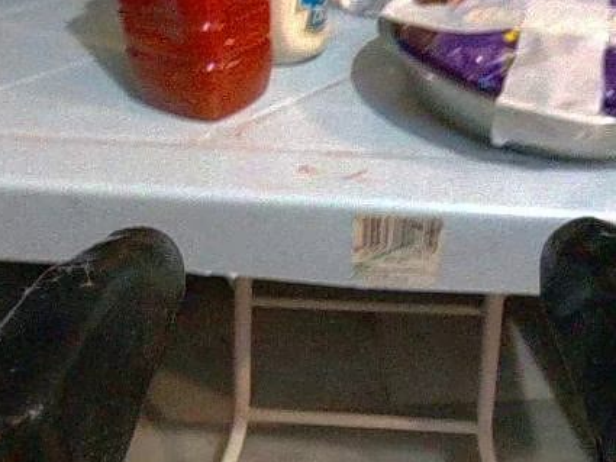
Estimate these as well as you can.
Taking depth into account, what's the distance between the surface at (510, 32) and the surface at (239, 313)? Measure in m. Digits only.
0.60
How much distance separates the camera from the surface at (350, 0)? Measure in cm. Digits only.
36
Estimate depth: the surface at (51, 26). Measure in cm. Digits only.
35
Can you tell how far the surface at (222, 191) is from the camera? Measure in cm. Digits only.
22
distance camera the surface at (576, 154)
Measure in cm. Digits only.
22
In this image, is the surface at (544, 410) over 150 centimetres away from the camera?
No
